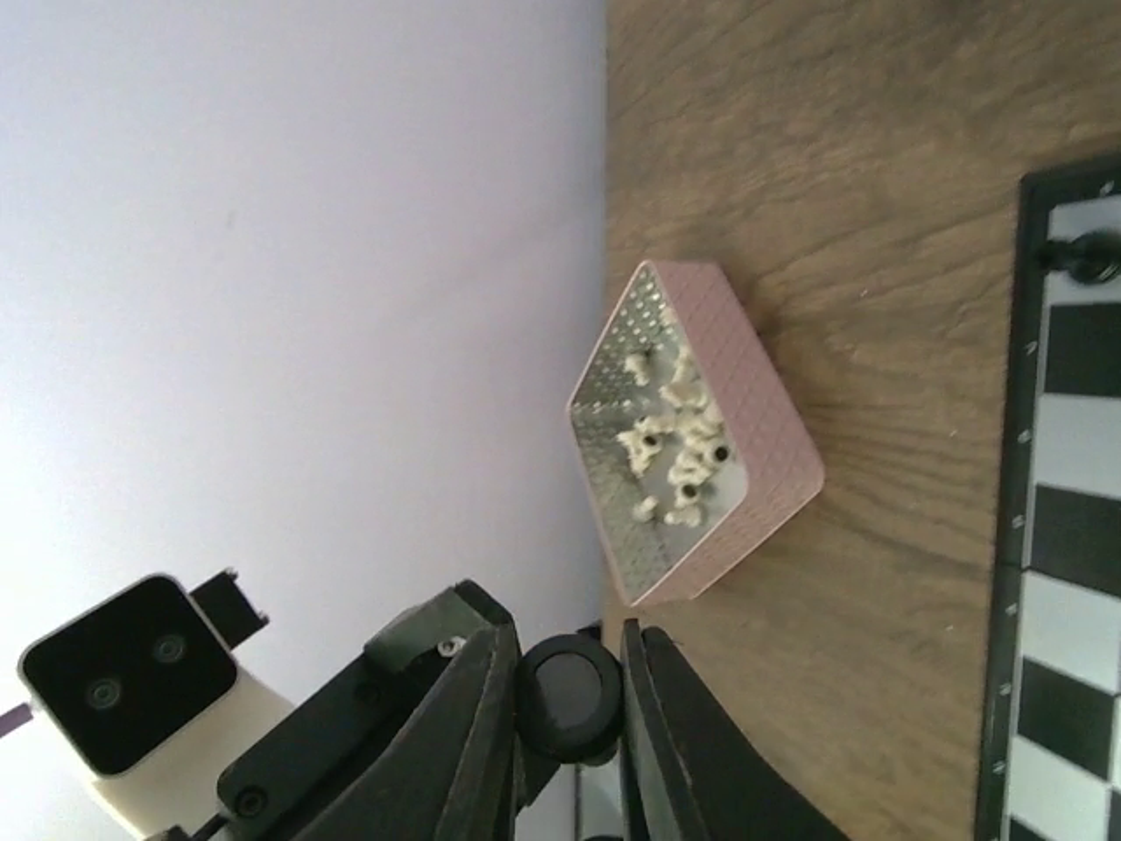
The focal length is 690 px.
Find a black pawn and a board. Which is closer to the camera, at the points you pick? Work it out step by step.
Black pawn: at (1088, 258), depth ~ 21.8 cm
Board: at (1048, 778), depth ~ 24.4 cm
Depths: 21.8 < 24.4
Answer: black pawn
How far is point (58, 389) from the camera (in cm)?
50.6
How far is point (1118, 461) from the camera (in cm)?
21.8
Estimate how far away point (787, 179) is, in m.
0.38
